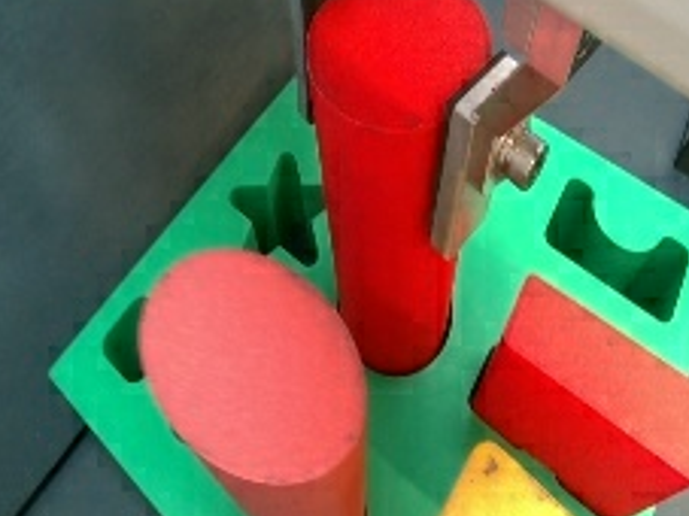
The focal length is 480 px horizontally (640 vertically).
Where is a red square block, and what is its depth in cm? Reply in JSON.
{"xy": [620, 432], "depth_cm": 14.5}
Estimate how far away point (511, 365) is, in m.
0.160
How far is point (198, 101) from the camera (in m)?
0.278
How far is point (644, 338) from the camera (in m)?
0.210
